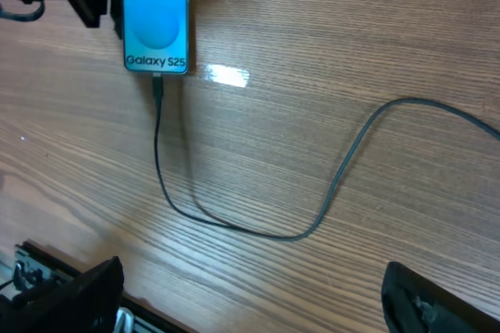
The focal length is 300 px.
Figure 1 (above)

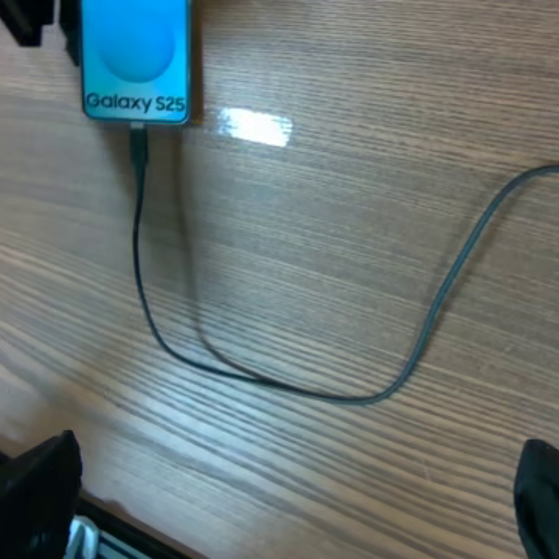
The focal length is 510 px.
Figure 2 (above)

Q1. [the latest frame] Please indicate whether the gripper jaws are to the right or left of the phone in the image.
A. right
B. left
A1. A

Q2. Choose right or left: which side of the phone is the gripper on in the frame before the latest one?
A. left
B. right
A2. B

